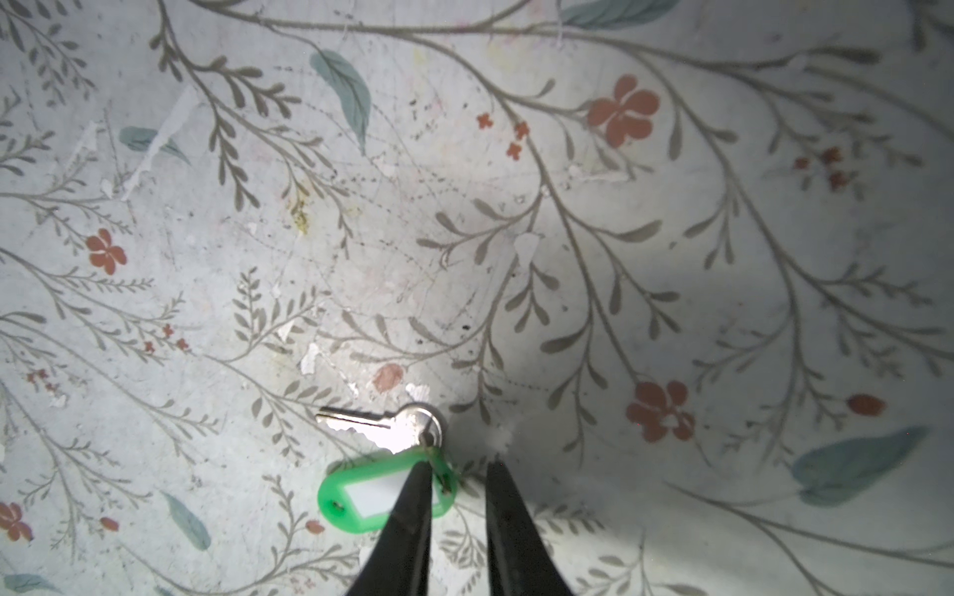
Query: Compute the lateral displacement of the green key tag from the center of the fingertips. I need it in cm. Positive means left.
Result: +3.1
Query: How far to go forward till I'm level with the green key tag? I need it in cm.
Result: 0.8
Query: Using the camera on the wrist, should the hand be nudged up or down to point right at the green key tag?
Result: down
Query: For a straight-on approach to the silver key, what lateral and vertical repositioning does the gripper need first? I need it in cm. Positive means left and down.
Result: +1.6, -0.3
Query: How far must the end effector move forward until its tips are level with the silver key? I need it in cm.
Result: 1.4
